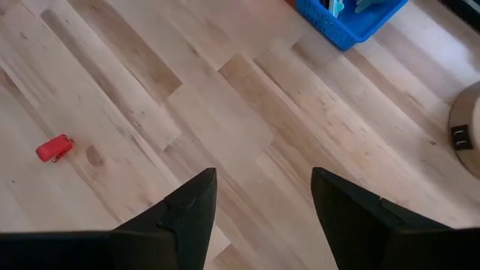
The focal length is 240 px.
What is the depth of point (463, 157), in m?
0.28
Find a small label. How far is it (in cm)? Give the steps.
Position in the image: (459, 131)
Edges: (458, 126), (463, 149)
Apparent size = √((463 - 458)² + (149 - 126)²) = 24 px
True size ≈ 2.7 cm
Distance from the camera = focal length × true size / apparent size = 240 × 2.7 / 24 = 27.0 cm
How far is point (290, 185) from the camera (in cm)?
29.9
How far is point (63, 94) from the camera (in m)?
0.33
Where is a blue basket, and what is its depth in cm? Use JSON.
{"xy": [365, 19], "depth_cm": 31.8}
